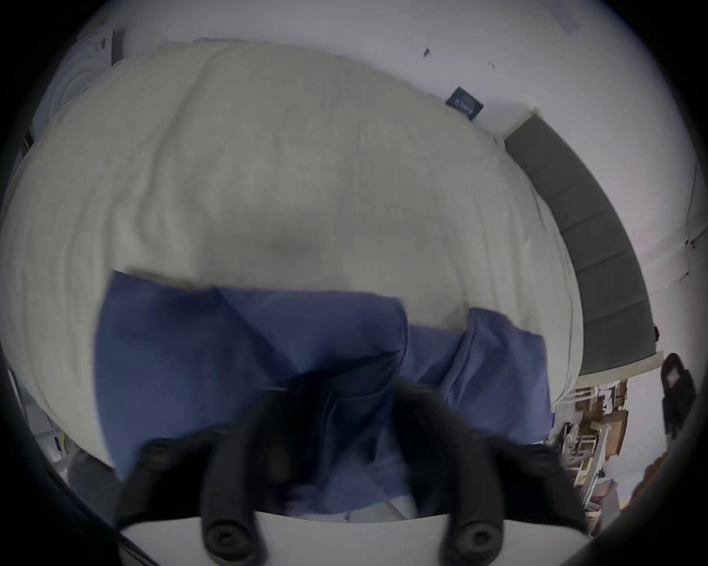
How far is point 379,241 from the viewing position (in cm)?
19.0

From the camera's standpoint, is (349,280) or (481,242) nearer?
(349,280)

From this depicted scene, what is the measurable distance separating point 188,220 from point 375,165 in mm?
205

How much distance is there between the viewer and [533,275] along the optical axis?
1.062 ft

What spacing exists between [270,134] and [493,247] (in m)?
0.340

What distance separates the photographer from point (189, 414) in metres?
0.080

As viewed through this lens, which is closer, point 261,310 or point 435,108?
point 261,310

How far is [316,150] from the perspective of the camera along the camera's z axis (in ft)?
0.639

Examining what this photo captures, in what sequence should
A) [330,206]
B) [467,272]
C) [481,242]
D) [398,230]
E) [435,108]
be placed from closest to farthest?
1. [330,206]
2. [398,230]
3. [467,272]
4. [481,242]
5. [435,108]

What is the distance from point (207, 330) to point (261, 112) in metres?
0.252

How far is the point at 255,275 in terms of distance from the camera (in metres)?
0.137

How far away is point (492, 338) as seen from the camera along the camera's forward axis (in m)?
0.177

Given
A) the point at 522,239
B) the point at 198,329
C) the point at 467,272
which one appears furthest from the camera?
the point at 522,239

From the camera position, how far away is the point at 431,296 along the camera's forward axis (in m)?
0.197

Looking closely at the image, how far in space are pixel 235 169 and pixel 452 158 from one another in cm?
36.6

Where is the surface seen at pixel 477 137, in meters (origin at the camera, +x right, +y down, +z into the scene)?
(0.423, -0.504, 0.525)

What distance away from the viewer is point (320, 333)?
0.404 feet

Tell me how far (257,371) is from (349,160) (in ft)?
0.728

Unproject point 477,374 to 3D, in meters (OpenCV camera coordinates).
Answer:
(0.117, 0.086, 0.166)

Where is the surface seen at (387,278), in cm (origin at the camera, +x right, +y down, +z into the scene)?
(2.8, -0.5, 18.1)

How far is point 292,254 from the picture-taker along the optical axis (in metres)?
0.153

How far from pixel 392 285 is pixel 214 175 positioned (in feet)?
0.617

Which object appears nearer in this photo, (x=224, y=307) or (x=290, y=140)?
(x=224, y=307)
